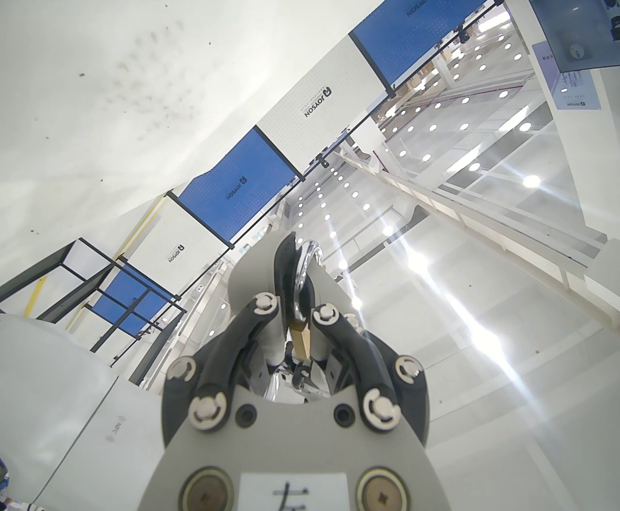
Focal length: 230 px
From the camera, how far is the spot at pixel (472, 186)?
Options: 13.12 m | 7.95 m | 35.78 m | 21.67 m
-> 7.95 m
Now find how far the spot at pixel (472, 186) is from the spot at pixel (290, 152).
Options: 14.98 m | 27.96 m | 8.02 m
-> 8.02 m
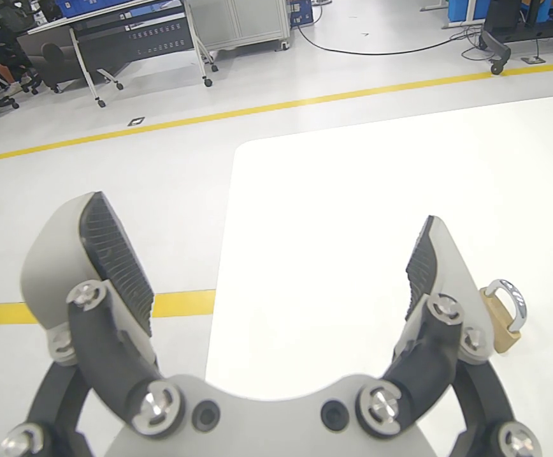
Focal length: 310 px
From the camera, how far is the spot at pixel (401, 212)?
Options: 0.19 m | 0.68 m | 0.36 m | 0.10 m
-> 0.36 m
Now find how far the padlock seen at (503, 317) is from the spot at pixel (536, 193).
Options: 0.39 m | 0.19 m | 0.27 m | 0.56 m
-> 0.19 m
